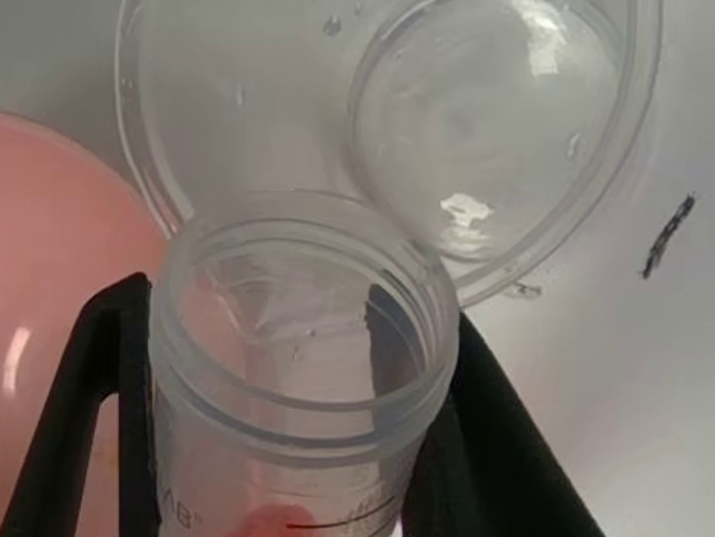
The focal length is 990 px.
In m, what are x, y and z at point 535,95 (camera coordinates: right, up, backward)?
(0.040, 0.040, -0.242)

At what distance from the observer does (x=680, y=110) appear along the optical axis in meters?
0.237

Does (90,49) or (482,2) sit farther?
(90,49)

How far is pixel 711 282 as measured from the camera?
0.774 ft

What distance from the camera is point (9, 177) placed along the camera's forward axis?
0.222 meters

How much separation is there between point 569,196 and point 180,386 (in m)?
0.158

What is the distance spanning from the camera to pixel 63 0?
279mm

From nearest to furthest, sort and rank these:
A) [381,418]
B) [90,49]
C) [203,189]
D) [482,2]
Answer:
[381,418] → [203,189] → [482,2] → [90,49]

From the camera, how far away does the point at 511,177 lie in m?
0.244

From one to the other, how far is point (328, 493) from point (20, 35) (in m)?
0.226

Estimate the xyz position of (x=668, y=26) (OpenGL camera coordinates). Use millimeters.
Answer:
(67, 53, -237)

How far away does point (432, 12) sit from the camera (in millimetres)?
245

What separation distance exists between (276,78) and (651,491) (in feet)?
0.422

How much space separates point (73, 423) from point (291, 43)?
129 millimetres

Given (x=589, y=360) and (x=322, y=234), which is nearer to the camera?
(x=322, y=234)

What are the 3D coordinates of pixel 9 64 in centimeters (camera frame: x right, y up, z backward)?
(-10.3, 6.1, -28.4)

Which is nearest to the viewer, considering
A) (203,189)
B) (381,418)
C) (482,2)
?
(381,418)

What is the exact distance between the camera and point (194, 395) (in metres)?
0.097

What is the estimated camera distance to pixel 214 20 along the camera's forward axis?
0.581 feet

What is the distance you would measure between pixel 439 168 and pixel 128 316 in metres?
0.144

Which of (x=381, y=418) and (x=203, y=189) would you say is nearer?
(x=381, y=418)

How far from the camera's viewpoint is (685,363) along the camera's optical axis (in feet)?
0.780

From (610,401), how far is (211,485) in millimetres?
158
